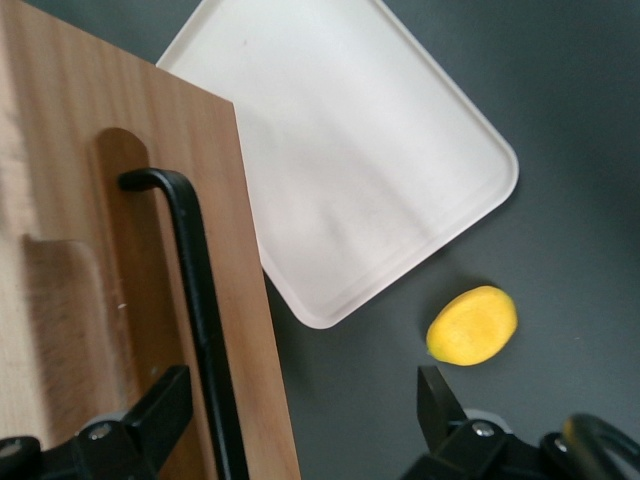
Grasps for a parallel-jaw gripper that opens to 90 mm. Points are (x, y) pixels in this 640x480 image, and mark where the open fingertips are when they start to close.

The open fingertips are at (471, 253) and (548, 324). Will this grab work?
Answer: No

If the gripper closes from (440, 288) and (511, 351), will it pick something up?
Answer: Yes

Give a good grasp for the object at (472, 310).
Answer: [[442, 290], [496, 357]]

